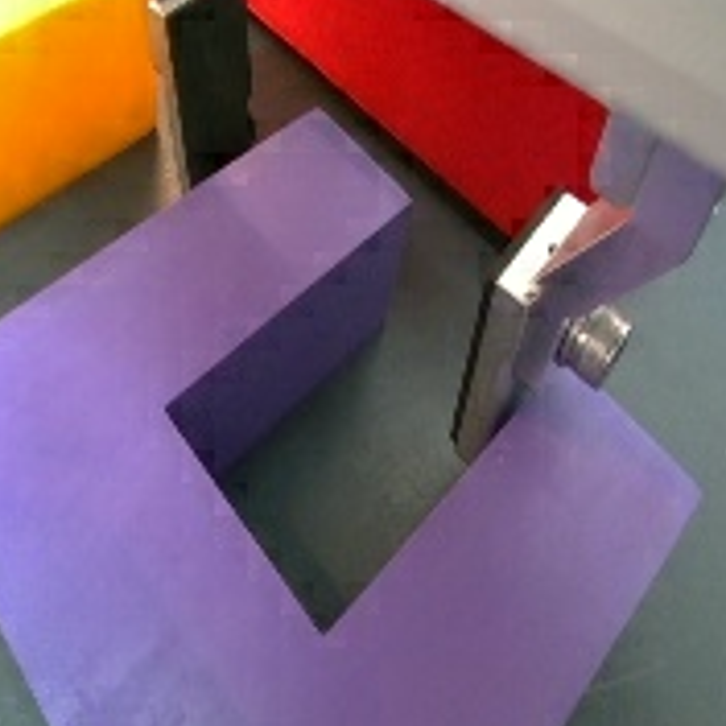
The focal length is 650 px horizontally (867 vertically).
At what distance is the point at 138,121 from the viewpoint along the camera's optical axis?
176 mm

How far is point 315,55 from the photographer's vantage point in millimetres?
201

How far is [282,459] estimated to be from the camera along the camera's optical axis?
0.140m

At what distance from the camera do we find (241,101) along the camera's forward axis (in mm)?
171

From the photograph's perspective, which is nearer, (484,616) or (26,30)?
(484,616)

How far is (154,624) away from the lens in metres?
0.096

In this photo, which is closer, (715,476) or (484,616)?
(484,616)

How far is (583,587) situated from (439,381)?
2.16 inches

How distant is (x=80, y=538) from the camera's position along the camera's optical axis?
10.1 centimetres

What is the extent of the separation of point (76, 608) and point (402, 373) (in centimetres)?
8.6

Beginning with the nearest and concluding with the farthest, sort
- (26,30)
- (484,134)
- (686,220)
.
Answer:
(686,220)
(26,30)
(484,134)

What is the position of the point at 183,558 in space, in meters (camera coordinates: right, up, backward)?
(-0.029, -0.024, -0.102)

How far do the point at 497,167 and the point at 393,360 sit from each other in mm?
48

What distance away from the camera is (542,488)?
0.122 m

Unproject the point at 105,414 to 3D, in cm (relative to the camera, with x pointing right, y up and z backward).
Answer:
(-4.7, -0.7, -11.3)

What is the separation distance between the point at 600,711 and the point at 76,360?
0.113 m

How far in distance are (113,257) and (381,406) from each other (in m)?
0.064

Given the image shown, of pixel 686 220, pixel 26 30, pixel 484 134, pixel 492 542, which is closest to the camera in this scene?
pixel 686 220

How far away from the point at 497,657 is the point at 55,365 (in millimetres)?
88

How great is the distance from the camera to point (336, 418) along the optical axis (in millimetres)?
147

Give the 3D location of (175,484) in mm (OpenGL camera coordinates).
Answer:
(-32, -16, -108)

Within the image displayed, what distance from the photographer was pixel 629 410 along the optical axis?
16.4cm

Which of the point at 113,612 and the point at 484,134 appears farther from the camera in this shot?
the point at 484,134
